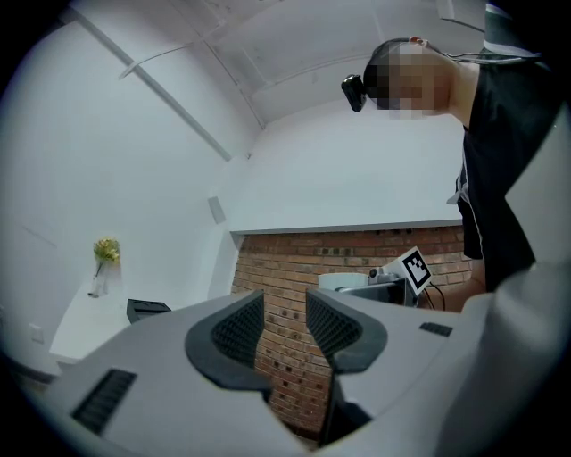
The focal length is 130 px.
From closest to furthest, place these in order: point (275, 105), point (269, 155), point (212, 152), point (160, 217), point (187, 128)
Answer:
1. point (160, 217)
2. point (187, 128)
3. point (212, 152)
4. point (269, 155)
5. point (275, 105)

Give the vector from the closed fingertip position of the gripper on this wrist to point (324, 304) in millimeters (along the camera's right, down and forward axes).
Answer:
(21, 4, -21)

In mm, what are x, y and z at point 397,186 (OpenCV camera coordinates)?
(669, -248, 646)

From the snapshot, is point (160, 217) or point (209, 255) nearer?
point (160, 217)

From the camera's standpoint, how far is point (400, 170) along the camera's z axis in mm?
668

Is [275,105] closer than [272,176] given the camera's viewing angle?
No

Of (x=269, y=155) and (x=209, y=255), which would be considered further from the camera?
(x=269, y=155)

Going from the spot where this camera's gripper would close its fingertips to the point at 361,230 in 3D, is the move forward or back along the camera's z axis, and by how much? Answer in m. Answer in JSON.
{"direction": "forward", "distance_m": 0.597}

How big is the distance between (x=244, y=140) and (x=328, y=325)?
1.761 meters

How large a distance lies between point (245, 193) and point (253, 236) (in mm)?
405

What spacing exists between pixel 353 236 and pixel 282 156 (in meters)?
0.951

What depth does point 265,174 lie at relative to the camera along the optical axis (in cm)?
117.0

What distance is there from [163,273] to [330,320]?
3.545 feet

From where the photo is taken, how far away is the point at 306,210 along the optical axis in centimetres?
83.8

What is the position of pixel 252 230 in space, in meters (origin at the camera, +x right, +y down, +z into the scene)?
(-0.245, 0.023, 0.973)

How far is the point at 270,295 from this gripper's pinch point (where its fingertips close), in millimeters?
852

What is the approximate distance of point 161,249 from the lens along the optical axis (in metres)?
0.703

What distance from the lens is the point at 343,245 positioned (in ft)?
2.570

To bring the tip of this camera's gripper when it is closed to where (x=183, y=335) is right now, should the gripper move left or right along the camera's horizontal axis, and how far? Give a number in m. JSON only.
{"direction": "left", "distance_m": 0.058}

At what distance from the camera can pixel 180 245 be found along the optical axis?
831mm

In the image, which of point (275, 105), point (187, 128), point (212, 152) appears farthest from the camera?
point (275, 105)

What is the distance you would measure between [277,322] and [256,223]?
0.692 metres

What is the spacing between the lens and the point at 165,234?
2.421ft

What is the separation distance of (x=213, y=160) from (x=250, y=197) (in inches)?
20.75

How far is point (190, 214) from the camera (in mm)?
914

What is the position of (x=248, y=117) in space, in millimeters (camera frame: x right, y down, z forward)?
(-473, -1420, 1411)

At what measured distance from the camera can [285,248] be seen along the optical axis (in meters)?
0.949
